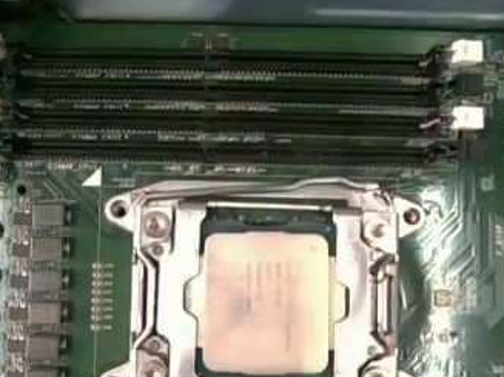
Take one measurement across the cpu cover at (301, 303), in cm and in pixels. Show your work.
Physical size ≈ 8.3 cm
Edges: (131, 300), (398, 305)
Size in the image = √((398 - 131)² + (305 - 300)²) = 267 px
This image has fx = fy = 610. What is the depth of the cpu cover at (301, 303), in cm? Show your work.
Distance = focal length · physical size / size in the image = 610 · 8.3 / 267 = 19.0 cm
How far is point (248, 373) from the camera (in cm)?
18.6
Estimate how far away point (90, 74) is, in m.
0.200
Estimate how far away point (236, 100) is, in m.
0.199
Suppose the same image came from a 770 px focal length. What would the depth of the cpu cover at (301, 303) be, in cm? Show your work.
Distance = focal length · physical size / size in the image = 770 · 8.3 / 267 = 23.9 cm
